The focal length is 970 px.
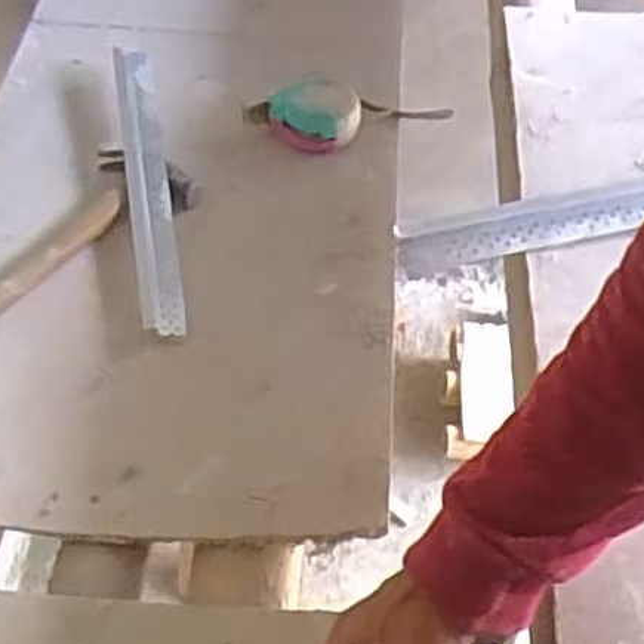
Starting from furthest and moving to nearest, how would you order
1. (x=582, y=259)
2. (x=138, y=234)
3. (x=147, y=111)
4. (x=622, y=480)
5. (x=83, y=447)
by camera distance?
(x=147, y=111), (x=138, y=234), (x=83, y=447), (x=582, y=259), (x=622, y=480)

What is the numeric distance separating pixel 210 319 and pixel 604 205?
0.352 metres

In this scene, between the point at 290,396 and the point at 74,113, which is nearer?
the point at 290,396

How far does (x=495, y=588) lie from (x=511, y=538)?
0.024 meters

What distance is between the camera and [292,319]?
0.862 meters

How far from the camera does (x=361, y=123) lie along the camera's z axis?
40.19 inches

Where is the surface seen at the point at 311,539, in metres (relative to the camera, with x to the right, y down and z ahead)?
(-0.008, 0.161, 0.704)

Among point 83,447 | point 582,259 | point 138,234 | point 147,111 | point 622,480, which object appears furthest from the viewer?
point 147,111

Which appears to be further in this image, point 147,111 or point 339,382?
point 147,111

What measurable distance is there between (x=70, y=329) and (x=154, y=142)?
25.2 centimetres

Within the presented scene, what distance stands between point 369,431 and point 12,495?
0.284 meters

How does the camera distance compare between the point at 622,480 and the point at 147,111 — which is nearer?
the point at 622,480

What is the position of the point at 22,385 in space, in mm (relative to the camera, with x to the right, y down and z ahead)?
(-246, 53, 783)

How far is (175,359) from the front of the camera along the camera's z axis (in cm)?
81.8

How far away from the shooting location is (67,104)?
1.072 m

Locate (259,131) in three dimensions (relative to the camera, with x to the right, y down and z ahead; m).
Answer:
(-0.066, -0.198, 1.027)

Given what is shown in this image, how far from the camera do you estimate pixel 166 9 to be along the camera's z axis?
1.233 metres

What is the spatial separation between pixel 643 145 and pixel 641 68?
0.087 meters

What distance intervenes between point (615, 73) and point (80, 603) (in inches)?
22.25

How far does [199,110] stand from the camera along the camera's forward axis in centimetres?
105.0

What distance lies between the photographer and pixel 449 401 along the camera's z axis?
8.352ft

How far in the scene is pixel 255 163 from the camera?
996mm

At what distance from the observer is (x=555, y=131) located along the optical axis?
2.417 feet
